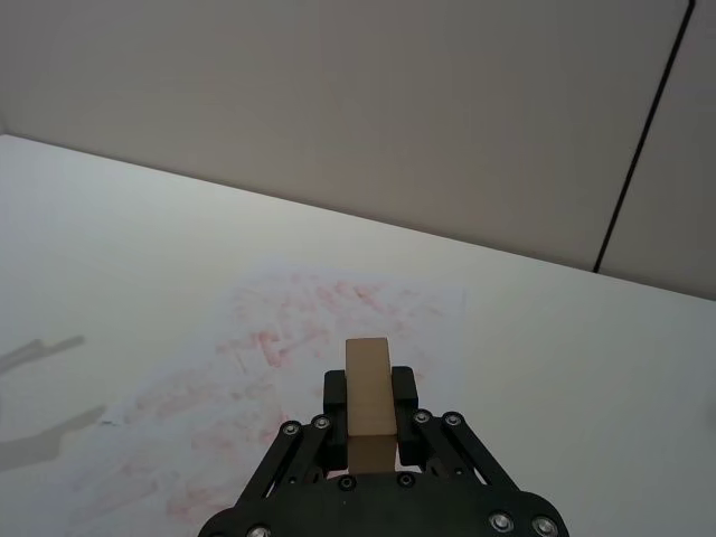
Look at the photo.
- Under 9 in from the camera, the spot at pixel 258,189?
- No
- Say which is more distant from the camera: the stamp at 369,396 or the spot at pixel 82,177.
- The spot at pixel 82,177
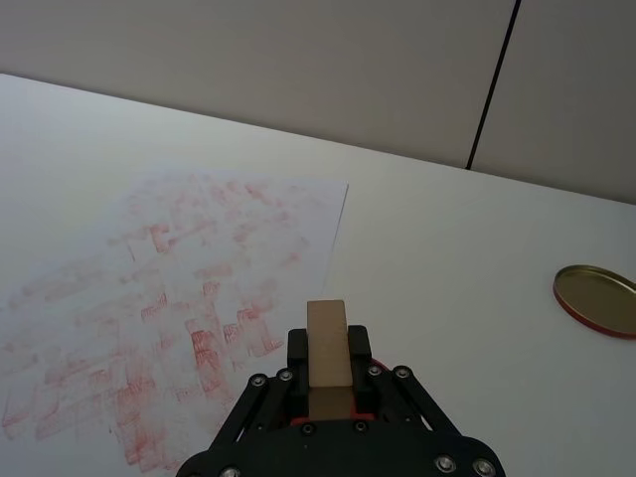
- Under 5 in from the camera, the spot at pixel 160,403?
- No
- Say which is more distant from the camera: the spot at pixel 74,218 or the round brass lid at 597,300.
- The spot at pixel 74,218
